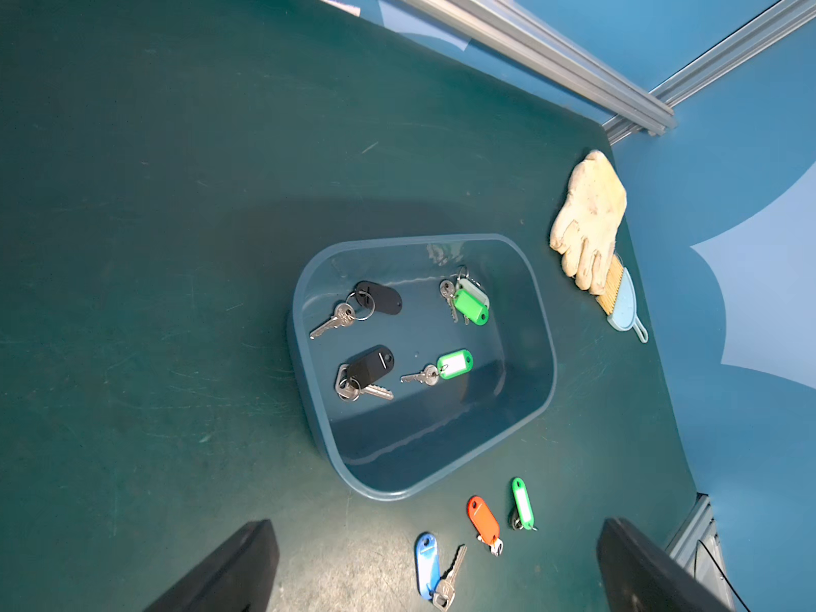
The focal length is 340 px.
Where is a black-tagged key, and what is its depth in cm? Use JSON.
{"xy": [384, 294], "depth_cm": 30.7}
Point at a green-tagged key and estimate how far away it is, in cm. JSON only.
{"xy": [523, 519], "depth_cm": 36.1}
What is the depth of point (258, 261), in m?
0.25
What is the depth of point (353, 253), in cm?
24.3
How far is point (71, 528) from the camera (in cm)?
17.8
